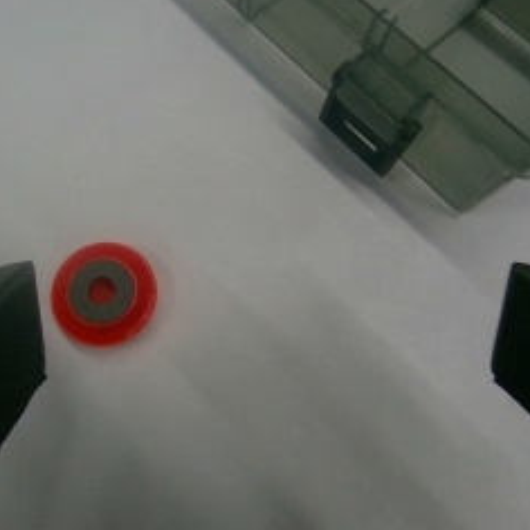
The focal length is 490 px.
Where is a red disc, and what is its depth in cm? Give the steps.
Pixel: (95, 324)
Endpoints: (52, 294), (156, 294)
Size in pixels = 156 − 52 = 104 px
Real size ≈ 2.8 cm
Distance = focal length × real size / size in pixels = 490 × 2.8 / 104 = 13.2 cm
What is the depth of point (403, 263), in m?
0.142
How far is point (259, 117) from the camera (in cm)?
15.6
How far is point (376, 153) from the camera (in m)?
0.137
